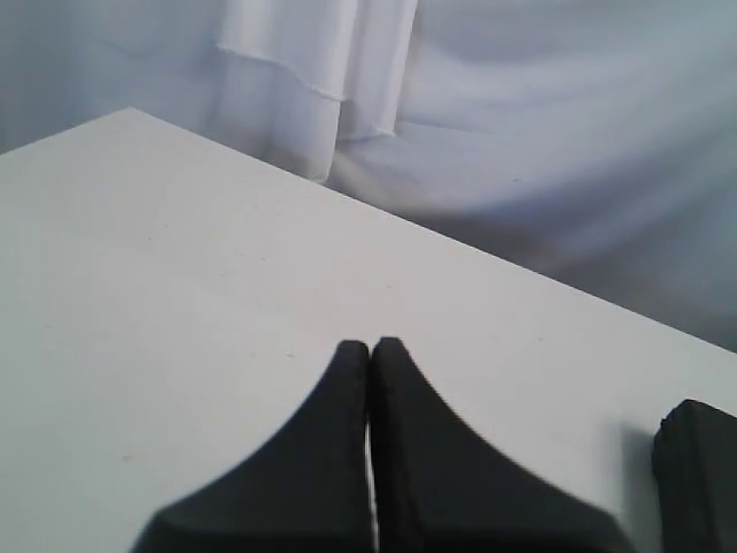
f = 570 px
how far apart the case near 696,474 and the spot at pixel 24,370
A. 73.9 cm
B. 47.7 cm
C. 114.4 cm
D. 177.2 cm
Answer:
B
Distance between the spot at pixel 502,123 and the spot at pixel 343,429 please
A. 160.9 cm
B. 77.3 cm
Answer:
B
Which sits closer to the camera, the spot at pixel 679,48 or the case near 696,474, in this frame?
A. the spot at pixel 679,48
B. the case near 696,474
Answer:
B
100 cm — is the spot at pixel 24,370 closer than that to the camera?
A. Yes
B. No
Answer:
A
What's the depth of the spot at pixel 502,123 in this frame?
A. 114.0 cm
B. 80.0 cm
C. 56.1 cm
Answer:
B
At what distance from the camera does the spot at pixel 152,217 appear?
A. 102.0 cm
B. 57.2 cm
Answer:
B
